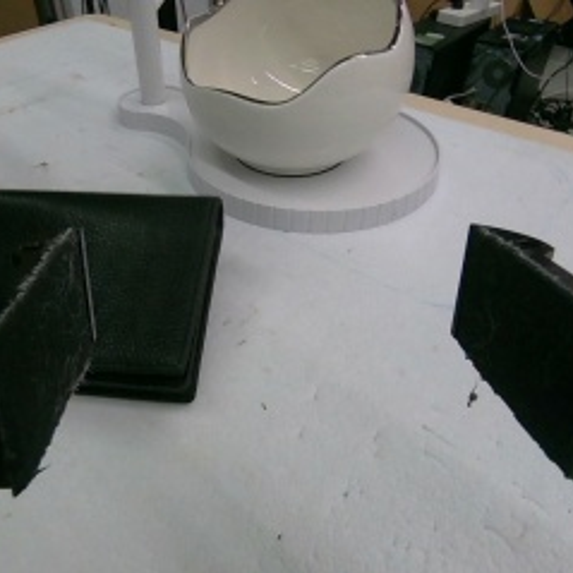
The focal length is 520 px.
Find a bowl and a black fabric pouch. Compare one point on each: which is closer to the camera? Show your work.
Bowl: pixel (298, 65), depth ≈ 34.5 cm
Black fabric pouch: pixel (152, 233), depth ≈ 26.4 cm
Comparison: 26.4 < 34.5
Answer: black fabric pouch
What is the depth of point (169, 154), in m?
0.374
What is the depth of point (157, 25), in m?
0.379
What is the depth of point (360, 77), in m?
0.256
